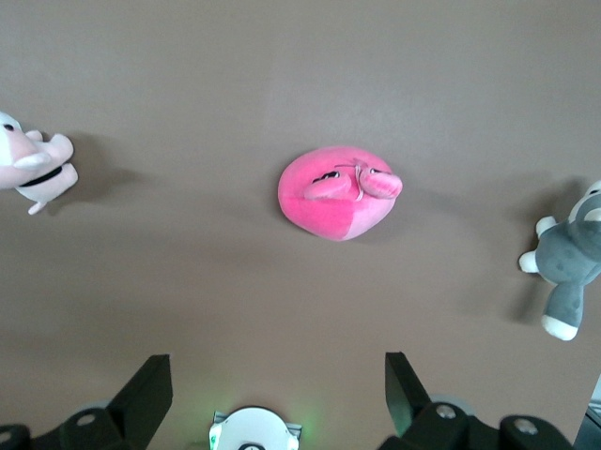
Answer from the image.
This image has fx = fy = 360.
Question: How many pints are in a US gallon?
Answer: There are 8 US pints in a US gallon.

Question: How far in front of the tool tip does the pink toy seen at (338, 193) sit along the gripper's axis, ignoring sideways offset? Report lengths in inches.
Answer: 14 inches

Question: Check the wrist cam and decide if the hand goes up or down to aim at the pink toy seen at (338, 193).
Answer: up

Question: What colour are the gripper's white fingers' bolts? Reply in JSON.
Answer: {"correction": "The gripper's fingers are black, not white", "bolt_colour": "grey"}

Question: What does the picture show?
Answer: Seen from a robot gripper's camera, three plush toys lie spread out on a plain brownish-grey surface, with dark gripper fingers and a round white object at the bottom edge.

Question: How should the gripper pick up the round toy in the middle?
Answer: Centre the open fingers over its body and close them gently, since it looks soft and will squash a little.

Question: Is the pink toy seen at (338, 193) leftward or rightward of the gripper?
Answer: right

